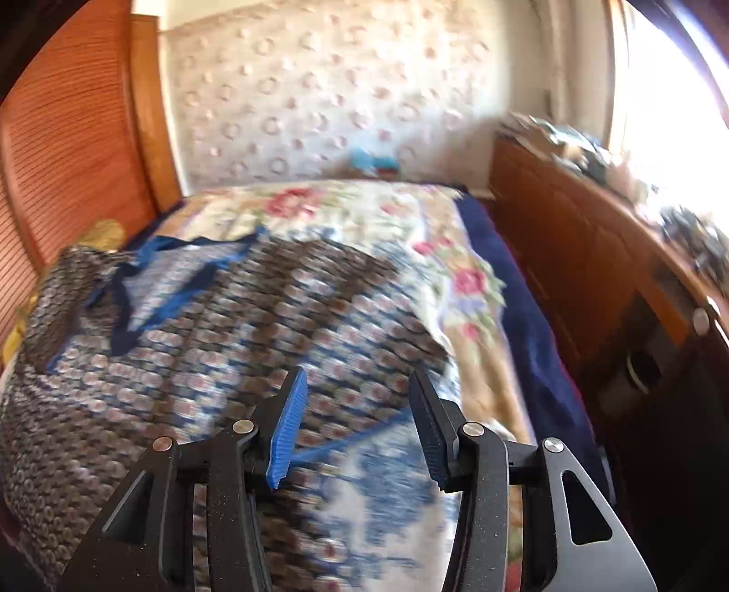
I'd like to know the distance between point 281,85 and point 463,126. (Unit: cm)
Somewhere around 126 cm.
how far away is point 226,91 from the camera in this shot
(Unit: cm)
It's 141 cm away.
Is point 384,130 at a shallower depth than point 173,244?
No
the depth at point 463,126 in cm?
It's 155 cm away.
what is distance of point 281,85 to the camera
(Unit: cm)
Point 281,85 sits about 142 cm away.
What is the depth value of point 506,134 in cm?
Roughly 144 cm.
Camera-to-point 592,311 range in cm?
Roughly 83 cm from the viewpoint.
